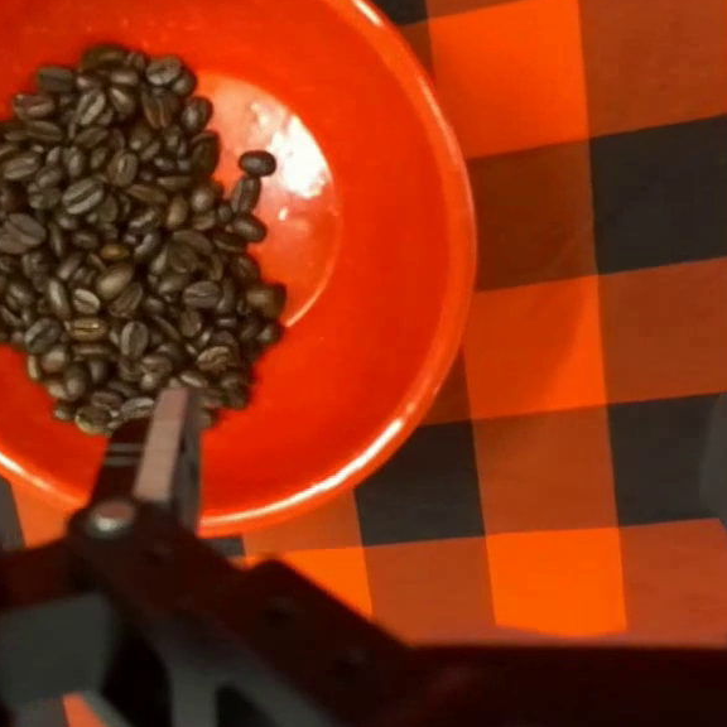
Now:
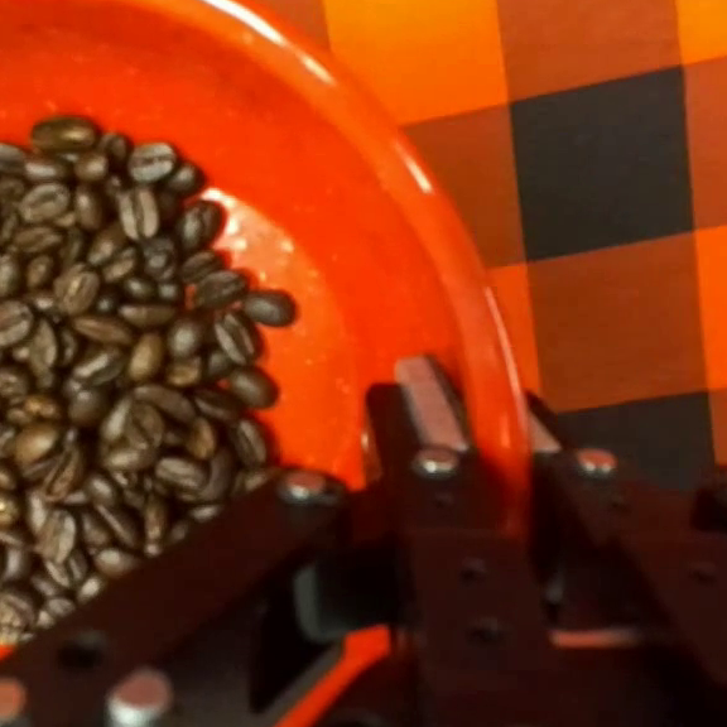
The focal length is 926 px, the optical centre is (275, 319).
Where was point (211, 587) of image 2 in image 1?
on the gripper
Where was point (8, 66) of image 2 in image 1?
out of view
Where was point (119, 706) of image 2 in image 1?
moved
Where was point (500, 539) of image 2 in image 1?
on the gripper
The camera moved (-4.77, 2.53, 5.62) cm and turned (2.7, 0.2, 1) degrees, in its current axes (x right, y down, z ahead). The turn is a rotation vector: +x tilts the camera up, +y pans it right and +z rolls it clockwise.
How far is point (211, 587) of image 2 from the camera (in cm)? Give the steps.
Same point in image 1: it moves with the camera, so can't triangulate
Depth by eye ≈ 10.0 cm
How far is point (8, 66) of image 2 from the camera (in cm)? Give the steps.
Same point in image 1: out of view, so can't triangulate
Depth by eye ≈ 18.8 cm
